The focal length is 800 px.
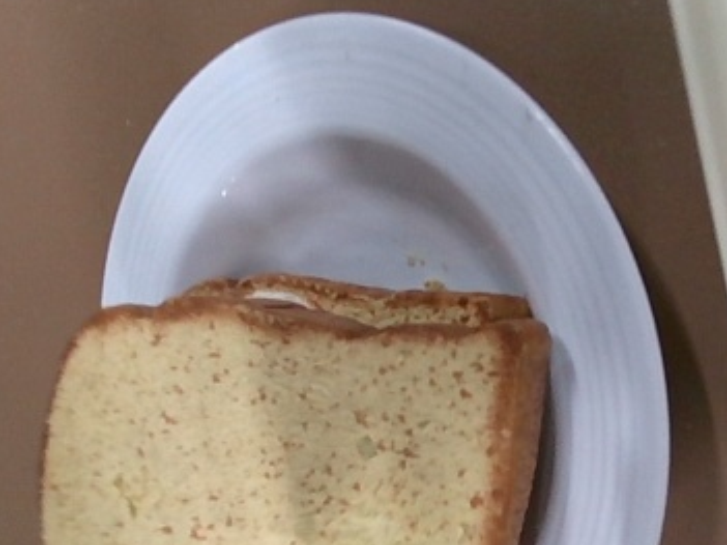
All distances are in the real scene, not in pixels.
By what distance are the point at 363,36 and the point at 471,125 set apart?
0.135ft

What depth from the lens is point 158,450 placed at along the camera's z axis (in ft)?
0.705

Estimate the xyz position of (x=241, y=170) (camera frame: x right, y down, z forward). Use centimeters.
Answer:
(-3.8, -3.1, 26.6)

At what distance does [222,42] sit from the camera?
30.9cm

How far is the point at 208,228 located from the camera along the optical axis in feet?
0.920

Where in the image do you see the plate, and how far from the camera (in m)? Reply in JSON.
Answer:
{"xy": [469, 191], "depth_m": 0.206}

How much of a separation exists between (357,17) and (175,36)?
0.427 ft

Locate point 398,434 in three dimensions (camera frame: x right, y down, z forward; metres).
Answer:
(0.008, 0.037, 0.181)

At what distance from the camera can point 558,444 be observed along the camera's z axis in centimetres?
18.8

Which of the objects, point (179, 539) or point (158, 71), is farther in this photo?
point (158, 71)

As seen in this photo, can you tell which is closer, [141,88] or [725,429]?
[725,429]

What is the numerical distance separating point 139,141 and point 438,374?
21.4 centimetres

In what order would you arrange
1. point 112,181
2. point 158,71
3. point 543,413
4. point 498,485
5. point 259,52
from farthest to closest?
point 112,181 → point 158,71 → point 259,52 → point 543,413 → point 498,485

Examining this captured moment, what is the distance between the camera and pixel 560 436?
18.8cm

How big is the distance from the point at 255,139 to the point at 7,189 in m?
0.219

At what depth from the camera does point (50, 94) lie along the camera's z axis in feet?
1.282

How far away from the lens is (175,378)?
21.3cm

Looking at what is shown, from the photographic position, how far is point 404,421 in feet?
0.591
